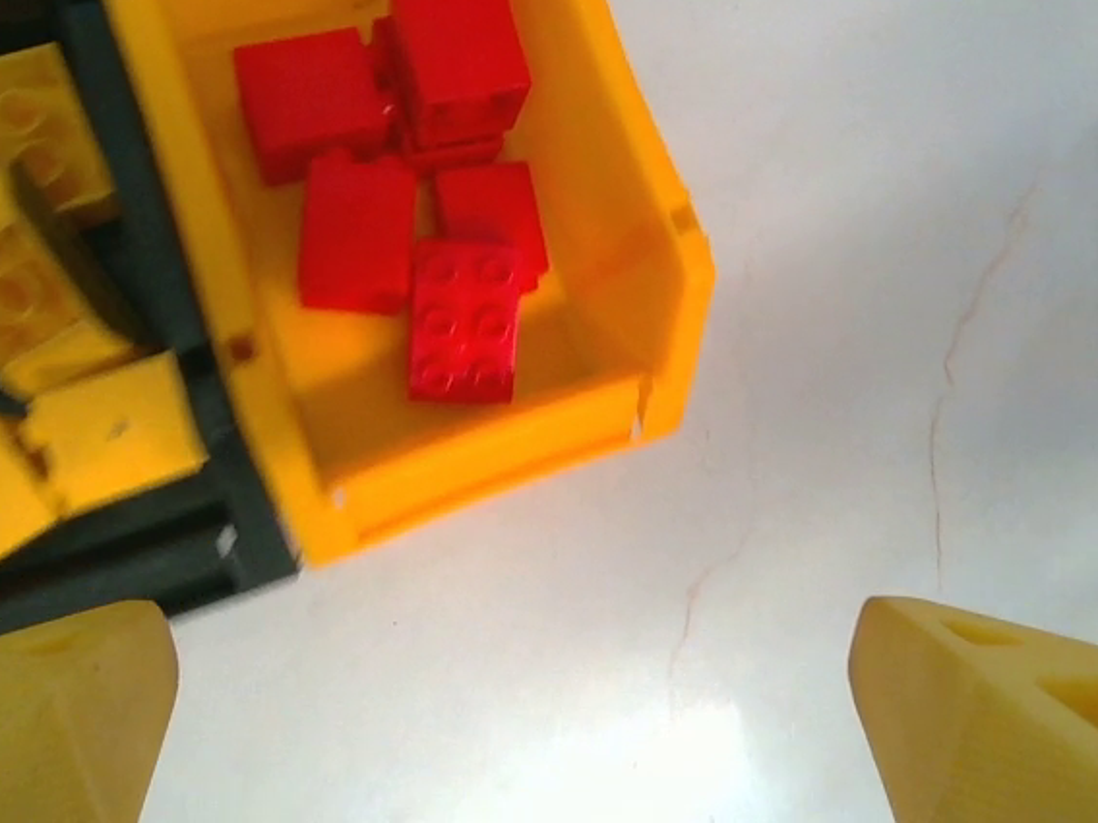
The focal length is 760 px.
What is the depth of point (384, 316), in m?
0.248
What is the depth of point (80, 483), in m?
0.195
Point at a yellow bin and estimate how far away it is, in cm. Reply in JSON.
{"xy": [663, 243], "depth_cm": 19.9}
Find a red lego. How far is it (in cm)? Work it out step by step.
Location: (359, 235)
Edge pixels: (352, 310), (362, 163)
Size in the image = √((362 - 352)² + (310 - 163)²) = 147 px
Actual size ≈ 4.4 cm
Distance from the camera = focal length × actual size / size in the image = 760 × 4.4 / 147 = 22.7 cm
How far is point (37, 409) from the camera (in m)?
0.193
